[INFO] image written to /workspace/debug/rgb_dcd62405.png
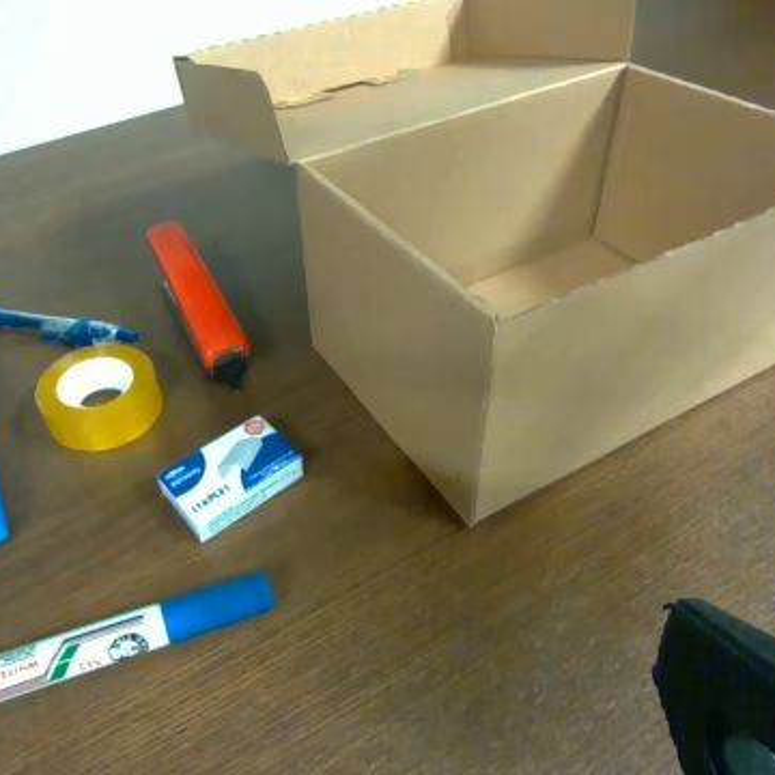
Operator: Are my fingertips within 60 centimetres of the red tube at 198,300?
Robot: Yes.
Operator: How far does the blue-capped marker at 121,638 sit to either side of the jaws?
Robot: Should be 6.9 centimetres to the left.
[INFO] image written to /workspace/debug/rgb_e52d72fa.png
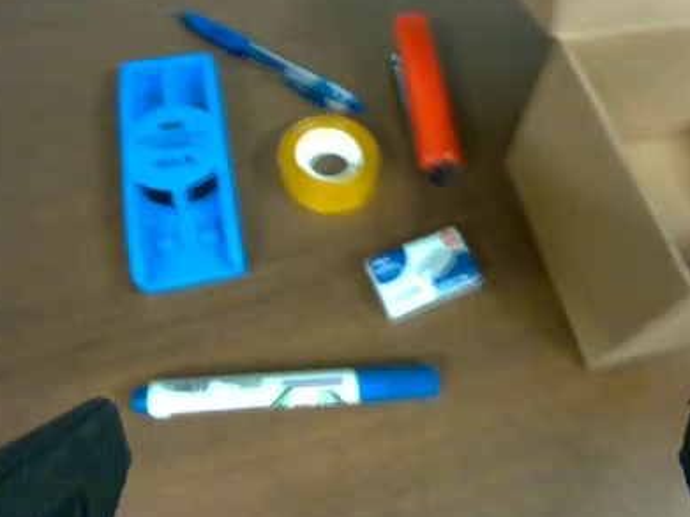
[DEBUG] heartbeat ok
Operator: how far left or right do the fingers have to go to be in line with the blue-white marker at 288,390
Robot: Probably 5.6 centimetres to the left.
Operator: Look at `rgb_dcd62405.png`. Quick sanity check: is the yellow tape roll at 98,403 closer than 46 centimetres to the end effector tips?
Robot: Yes.
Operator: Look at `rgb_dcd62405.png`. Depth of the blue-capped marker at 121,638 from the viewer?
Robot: 23.4 centimetres, roughly.
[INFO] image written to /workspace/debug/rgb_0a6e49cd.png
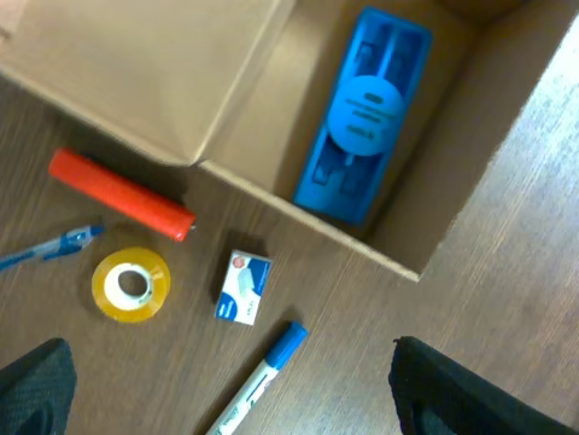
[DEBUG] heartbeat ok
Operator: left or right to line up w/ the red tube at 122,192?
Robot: Should be left.
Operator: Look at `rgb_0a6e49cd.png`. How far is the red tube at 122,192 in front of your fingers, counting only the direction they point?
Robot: About 17.4 centimetres along the axis.
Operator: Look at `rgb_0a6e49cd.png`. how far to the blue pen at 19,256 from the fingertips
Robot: That's about 26.3 centimetres.
